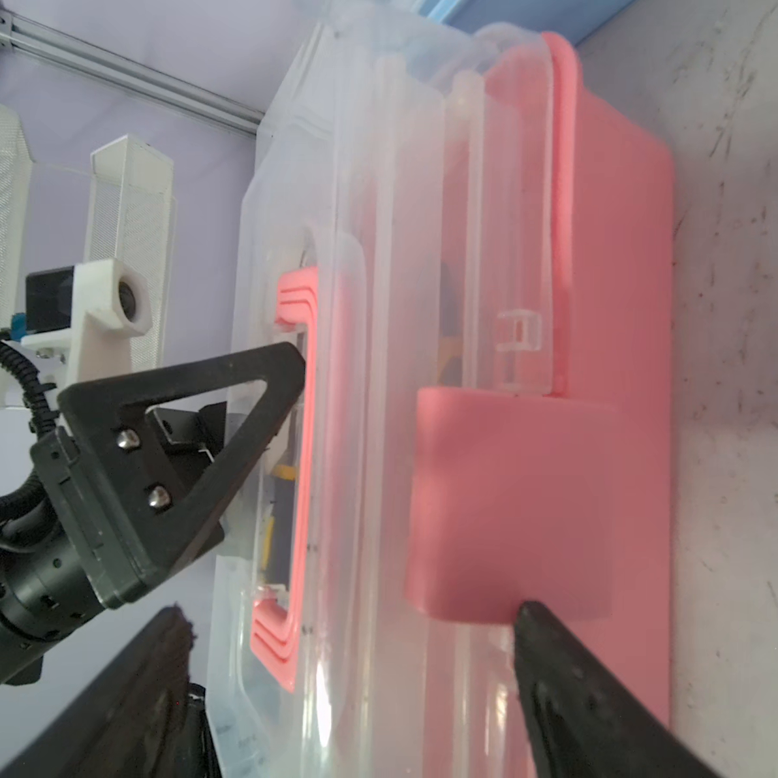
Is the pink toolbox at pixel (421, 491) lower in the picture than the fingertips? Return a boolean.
False.
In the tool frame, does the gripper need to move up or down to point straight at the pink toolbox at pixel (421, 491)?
To aim directly at the pink toolbox at pixel (421, 491), the end effector must shift, in its own frame, up.
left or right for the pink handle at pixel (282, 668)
Easy: left.
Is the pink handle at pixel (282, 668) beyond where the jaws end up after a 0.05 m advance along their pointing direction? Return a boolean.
False
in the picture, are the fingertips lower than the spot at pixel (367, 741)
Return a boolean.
False.
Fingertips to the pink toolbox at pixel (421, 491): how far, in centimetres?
Around 3.2 cm to the pink toolbox at pixel (421, 491).
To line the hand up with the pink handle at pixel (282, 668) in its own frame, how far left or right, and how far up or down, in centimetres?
The in-plane displacement from the gripper axis to the pink handle at pixel (282, 668) amounts to 2.1 cm to the left and 5.0 cm down.
